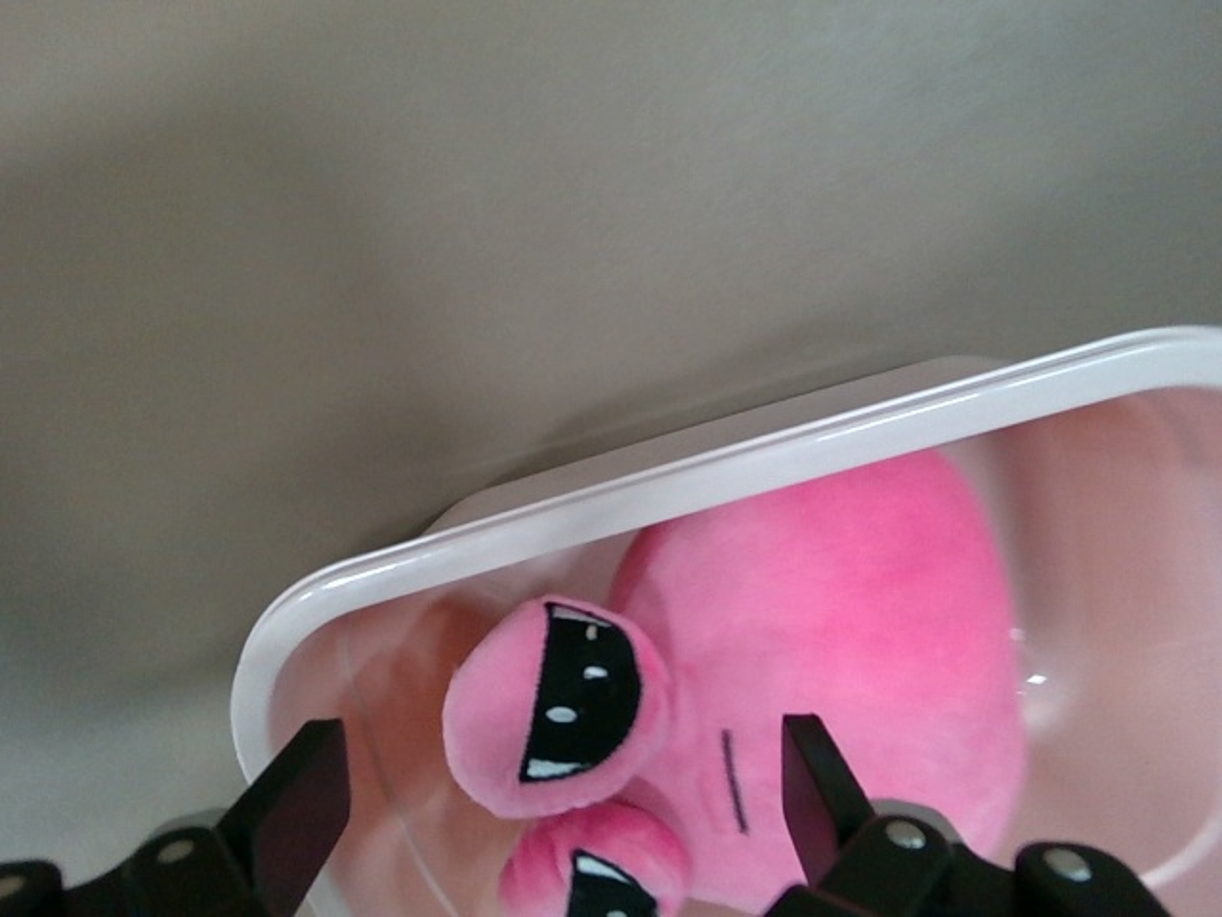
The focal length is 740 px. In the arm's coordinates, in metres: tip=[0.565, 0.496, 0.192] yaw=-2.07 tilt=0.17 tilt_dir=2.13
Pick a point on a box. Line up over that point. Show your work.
Box: at (1089, 447)
Spot straight below the gripper: (620, 487)
Gap right in the image ≈ 0.190 m
Gap up in the image ≈ 0.026 m
Image right, in the arm's axes = (cos(yaw), sin(yaw)) = (cos(-2.07), sin(-2.07)) = (-0.479, -0.878)
Image up, in the arm's axes = (-sin(yaw), cos(yaw)) = (0.878, -0.479)
Move = gap right × image right + gap up × image up = 0.190 × (-0.479, -0.878) + 0.026 × (0.878, -0.479) = (-0.068, -0.179) m
Goal = tip + move = (0.565, 0.496) + (-0.068, -0.179) = (0.497, 0.317) m
Distance to move = √((-0.068)² + (-0.179)²) = 0.191 m
Lined up to begin with (within 0.02 m)? 0.191 ≥ 0.02, so no
